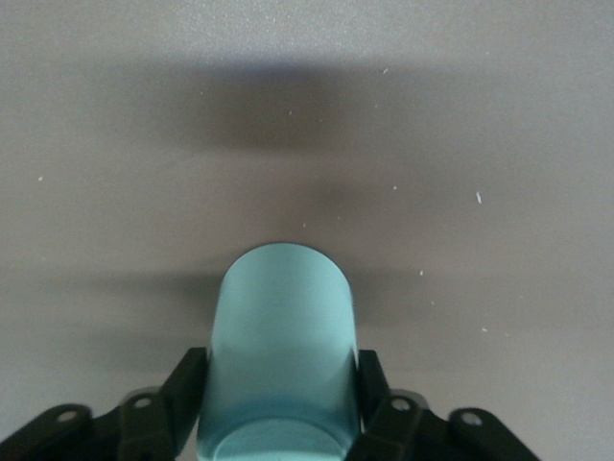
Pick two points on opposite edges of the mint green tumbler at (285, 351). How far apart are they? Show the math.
Actual size ≈ 5.5 cm
Edge pixels: (211, 351), (355, 351)
Size in pixels = 355 - 211 = 144 px
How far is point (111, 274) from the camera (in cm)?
18.2
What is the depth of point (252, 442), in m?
0.110
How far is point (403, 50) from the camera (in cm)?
14.4
